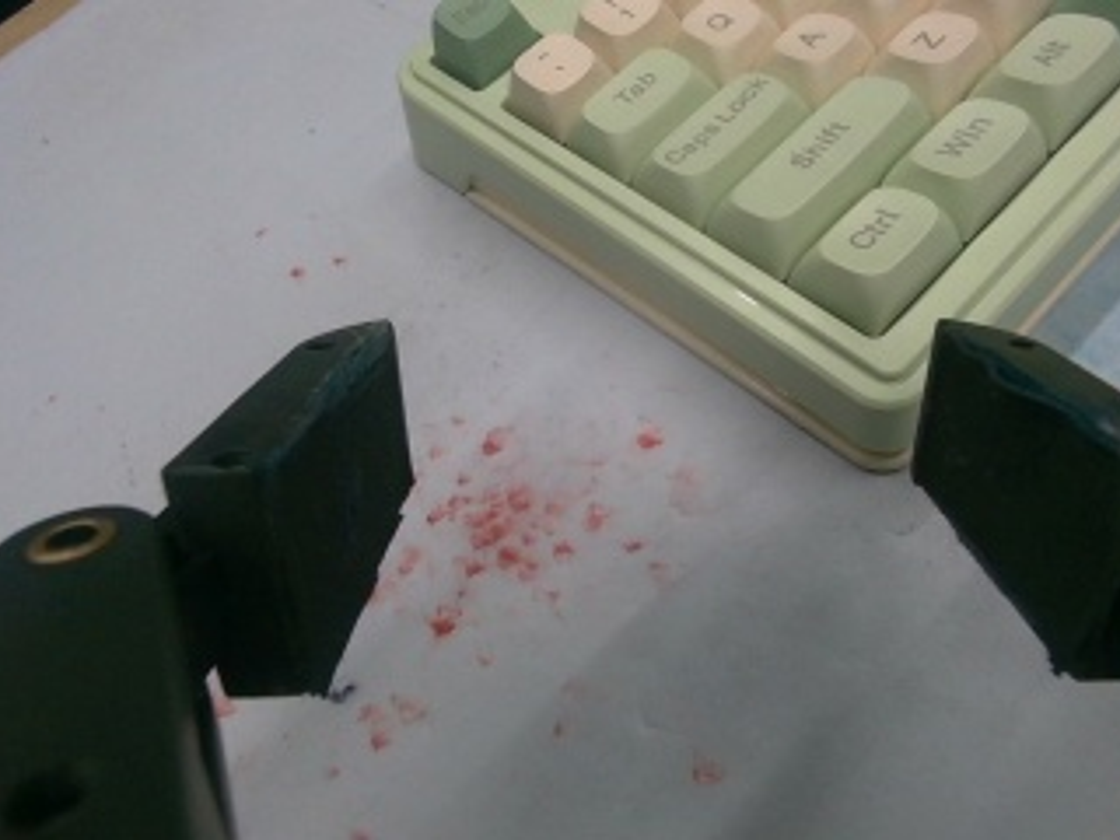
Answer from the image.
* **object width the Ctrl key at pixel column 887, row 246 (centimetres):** 2
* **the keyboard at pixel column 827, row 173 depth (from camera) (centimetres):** 13
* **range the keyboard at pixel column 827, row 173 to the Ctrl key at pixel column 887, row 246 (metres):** 0.02
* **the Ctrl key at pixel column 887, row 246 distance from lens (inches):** 5
